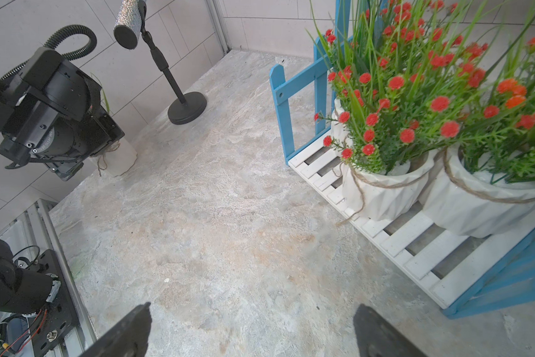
With respect to the fingers, the white pot at x=475, y=216 is located on the right.
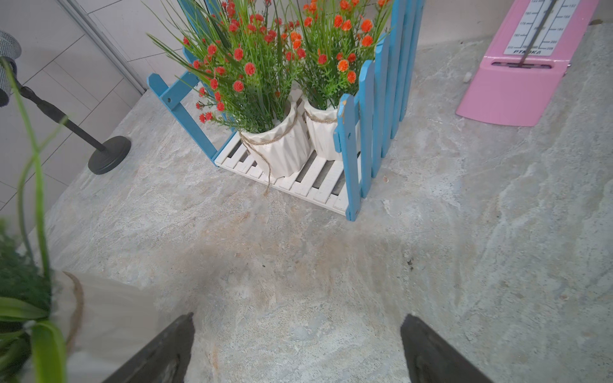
With respect to the fingers, the white pot at x=286, y=153 is located on the left.
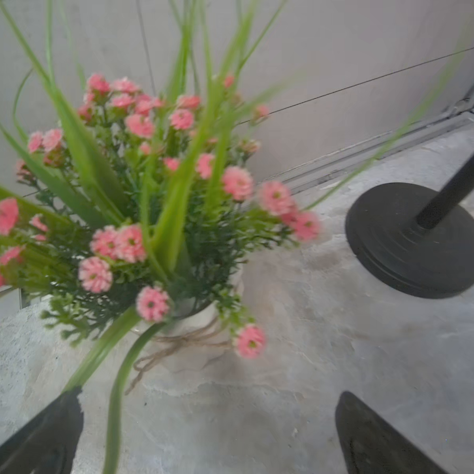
With respect to the fingers, the black stand at x=420, y=244 is located on the right.
